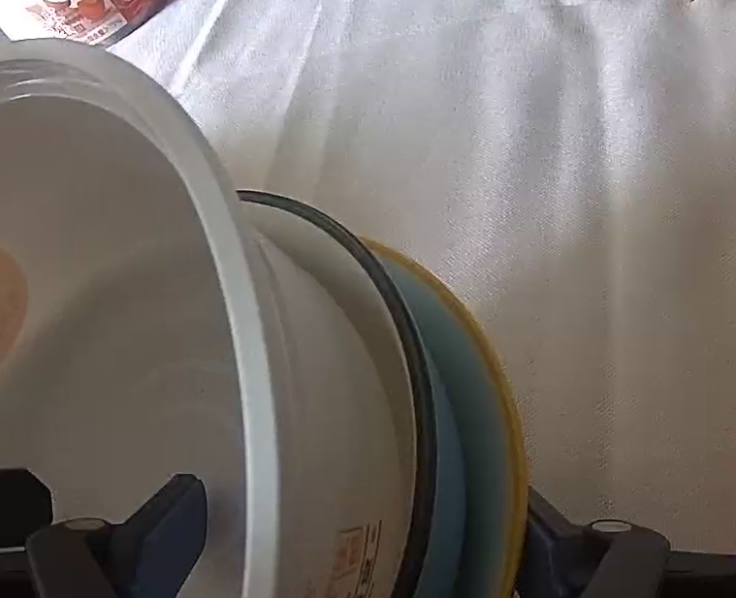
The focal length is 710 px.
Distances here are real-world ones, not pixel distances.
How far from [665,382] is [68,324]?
15.9 centimetres

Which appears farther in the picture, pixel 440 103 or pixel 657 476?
pixel 440 103

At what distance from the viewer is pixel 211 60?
39.9cm

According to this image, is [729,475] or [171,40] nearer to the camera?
[729,475]

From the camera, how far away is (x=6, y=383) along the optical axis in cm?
15.3

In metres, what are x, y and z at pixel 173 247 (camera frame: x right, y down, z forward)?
(-0.041, -0.011, 0.151)

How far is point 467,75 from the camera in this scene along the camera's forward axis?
29.8 centimetres

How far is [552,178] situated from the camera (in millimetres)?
250

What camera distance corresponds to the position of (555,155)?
25.5 centimetres

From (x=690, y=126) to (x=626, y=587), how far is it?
206 millimetres

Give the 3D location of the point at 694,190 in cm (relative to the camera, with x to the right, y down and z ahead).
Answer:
(10.9, -3.6, 22.2)

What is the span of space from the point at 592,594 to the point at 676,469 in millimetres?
121

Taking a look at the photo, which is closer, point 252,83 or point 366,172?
point 366,172

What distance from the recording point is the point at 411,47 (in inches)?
12.79

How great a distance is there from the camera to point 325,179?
29.9 centimetres

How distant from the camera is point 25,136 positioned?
0.12 meters

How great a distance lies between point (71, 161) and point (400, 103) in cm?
19.8
